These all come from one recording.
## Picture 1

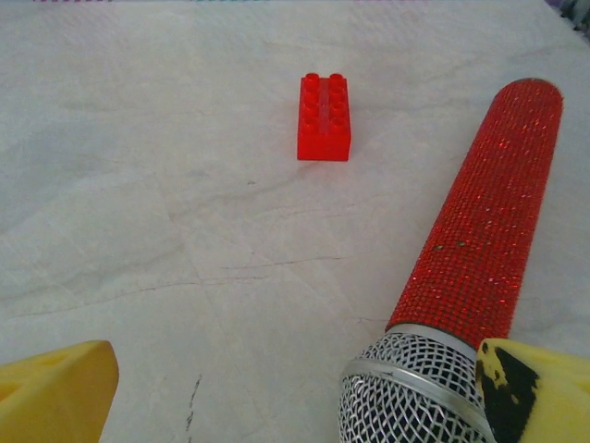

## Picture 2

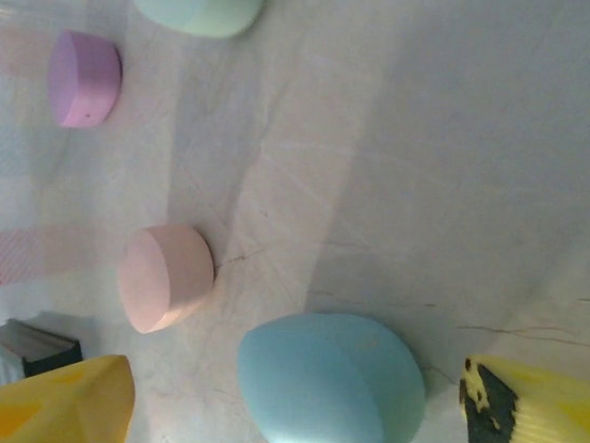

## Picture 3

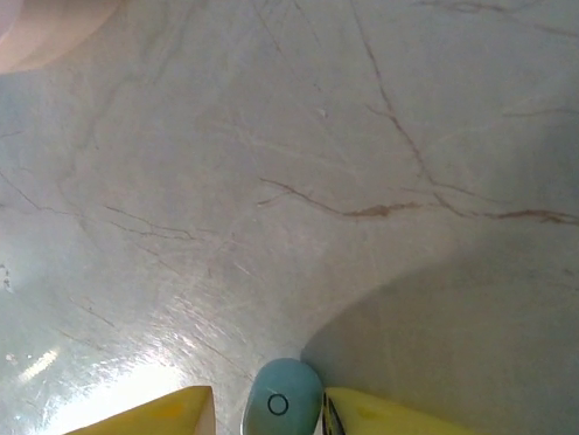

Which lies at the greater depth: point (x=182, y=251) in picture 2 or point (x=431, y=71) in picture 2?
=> My answer is point (x=182, y=251) in picture 2.
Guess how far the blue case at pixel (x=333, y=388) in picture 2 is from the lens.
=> I'd say 10.1 cm.
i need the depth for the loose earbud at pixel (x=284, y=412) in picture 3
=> Its depth is about 9.1 cm.
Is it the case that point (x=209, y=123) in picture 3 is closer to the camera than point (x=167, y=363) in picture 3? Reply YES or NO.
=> YES
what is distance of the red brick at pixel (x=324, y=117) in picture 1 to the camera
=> Depth: 22.3 cm.
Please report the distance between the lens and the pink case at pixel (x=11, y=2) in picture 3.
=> Depth: 7.3 cm.
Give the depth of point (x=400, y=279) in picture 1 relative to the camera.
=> Looks like 17.6 cm.
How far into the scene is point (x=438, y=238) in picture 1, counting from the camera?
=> Point (x=438, y=238) in picture 1 sits about 15.5 cm away.
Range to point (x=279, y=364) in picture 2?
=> Estimated at 11.5 cm.
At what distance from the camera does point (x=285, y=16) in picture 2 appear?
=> Estimated at 13.3 cm.
